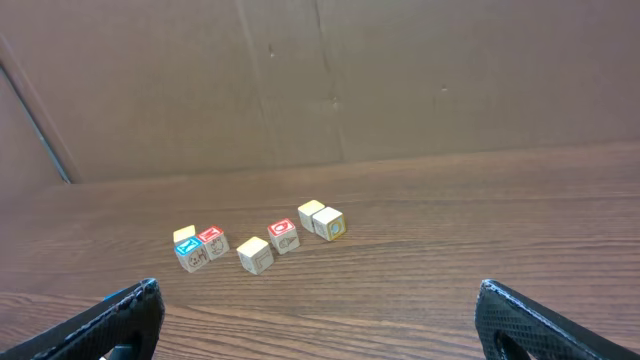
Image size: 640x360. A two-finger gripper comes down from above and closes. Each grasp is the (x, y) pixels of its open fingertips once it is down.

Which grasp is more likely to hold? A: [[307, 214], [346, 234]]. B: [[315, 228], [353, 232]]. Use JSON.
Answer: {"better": "A", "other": "finger_hits_object"}

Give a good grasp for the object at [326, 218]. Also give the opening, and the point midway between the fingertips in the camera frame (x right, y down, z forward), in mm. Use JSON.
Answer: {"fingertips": [[324, 240], [347, 225]], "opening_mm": 42, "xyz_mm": [25, 72, 430]}

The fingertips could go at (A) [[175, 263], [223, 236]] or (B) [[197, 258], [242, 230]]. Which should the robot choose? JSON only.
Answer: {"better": "A", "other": "finger_hits_object"}

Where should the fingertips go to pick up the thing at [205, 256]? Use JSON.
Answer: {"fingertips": [[173, 260], [227, 235]]}

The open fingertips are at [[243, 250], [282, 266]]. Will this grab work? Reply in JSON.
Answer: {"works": true}

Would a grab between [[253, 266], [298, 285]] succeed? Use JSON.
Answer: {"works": false, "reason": "finger_hits_object"}

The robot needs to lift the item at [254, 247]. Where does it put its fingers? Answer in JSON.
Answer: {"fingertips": [[235, 257], [272, 273]]}

